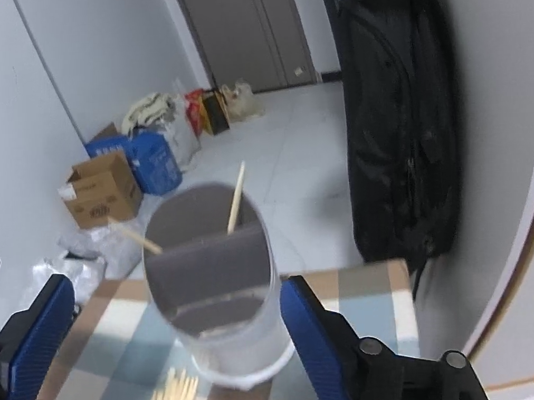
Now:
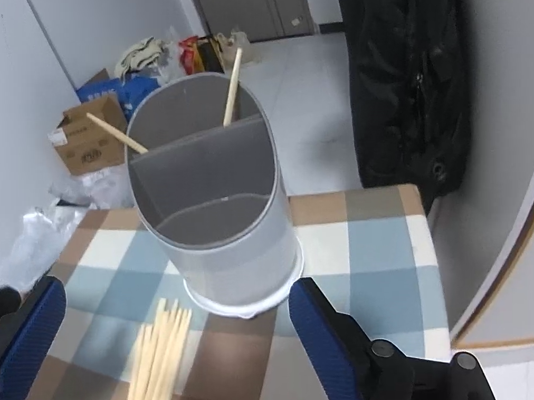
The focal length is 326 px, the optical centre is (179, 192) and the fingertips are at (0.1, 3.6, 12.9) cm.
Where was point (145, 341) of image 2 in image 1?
out of view
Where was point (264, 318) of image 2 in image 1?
[261, 388]
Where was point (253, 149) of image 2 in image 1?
[253, 254]
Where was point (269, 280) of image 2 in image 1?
[265, 357]
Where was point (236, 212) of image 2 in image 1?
[237, 310]
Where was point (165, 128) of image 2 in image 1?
[176, 225]
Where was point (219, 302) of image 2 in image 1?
[221, 373]
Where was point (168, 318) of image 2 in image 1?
[177, 384]
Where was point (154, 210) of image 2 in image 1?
[167, 303]
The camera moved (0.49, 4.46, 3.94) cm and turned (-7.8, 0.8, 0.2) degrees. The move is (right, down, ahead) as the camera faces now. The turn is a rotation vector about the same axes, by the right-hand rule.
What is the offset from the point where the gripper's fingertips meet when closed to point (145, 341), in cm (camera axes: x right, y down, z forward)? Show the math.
Same point in image 1: out of view, so can't triangulate
Depth ≈ 27.7 cm
Right of the camera ≈ -3.2 cm
Down from the camera ≈ 13.8 cm
From the fingertips = (right, down, depth) - fingertips = (-3.2, 13.8, 27.7) - (0.1, 3.6, 12.9) = (-3.3, 10.2, 14.8) cm
If I closed now, would that point be between the fingertips? no
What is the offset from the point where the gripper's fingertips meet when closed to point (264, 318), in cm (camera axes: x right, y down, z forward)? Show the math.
Same point in image 1: (261, 388)
Lens distortion: too large to triangulate
Depth ≈ 25.7 cm
Right of the camera ≈ 7.3 cm
Down from the camera ≈ 10.8 cm
From the fingertips = (right, down, depth) - fingertips = (7.3, 10.8, 25.7) - (0.1, 3.6, 12.9) = (7.2, 7.2, 12.8) cm
If I closed now, would that point be between the fingertips? no
